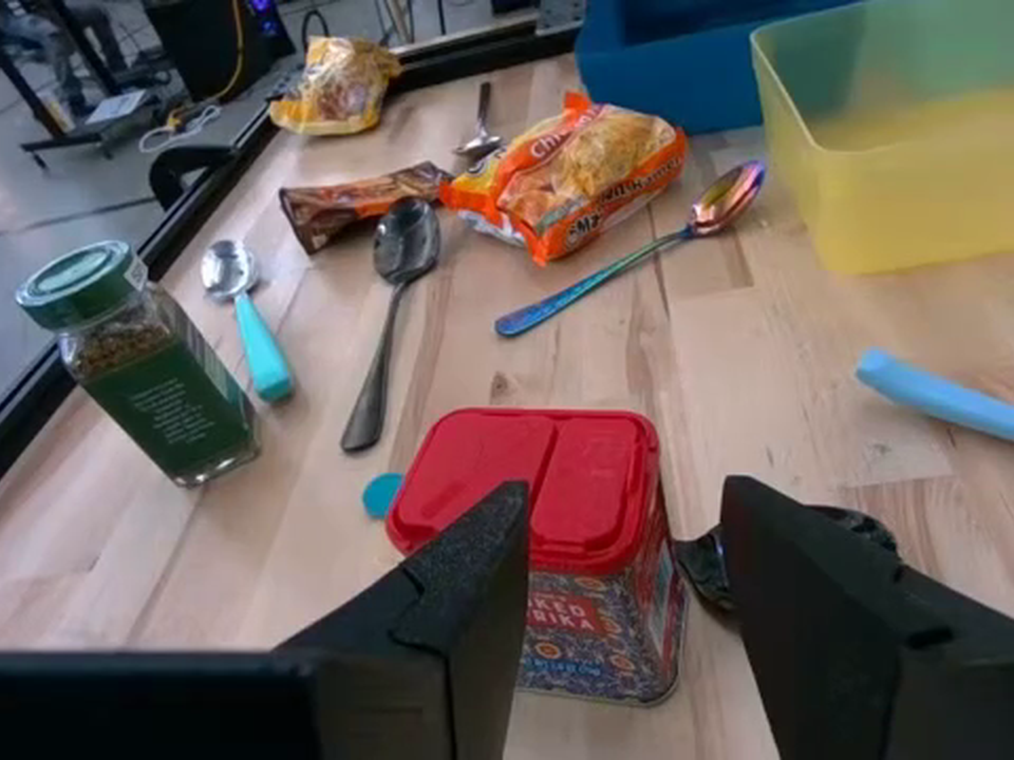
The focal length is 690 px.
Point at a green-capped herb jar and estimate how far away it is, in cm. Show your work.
Pixel: (138, 355)
Endpoints: (62, 256), (223, 470)
Size in pixels = √((223 - 62)² + (470 - 256)²) = 268 px
Actual size ≈ 11.1 cm
Distance from the camera = focal length × actual size / size in pixels = 690 × 11.1 / 268 = 28.6 cm
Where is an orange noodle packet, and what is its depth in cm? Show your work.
Pixel: (579, 172)
Endpoints: (491, 233), (650, 117)
Size in pixels = √((650 - 491)² + (233 - 117)²) = 197 px
Actual size ≈ 11.5 cm
Distance from the camera = focal length × actual size / size in pixels = 690 × 11.5 / 197 = 40.3 cm
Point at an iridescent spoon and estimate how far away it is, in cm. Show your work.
Pixel: (723, 201)
Endpoints: (513, 337), (763, 176)
Size in pixels = √((763 - 513)² + (337 - 176)²) = 297 px
Actual size ≈ 16.3 cm
Distance from the camera = focal length × actual size / size in pixels = 690 × 16.3 / 297 = 37.9 cm
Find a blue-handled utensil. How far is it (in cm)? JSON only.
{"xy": [917, 389], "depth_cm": 24.8}
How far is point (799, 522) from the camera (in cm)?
8.6
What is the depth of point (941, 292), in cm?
30.3
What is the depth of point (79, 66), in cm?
401.6
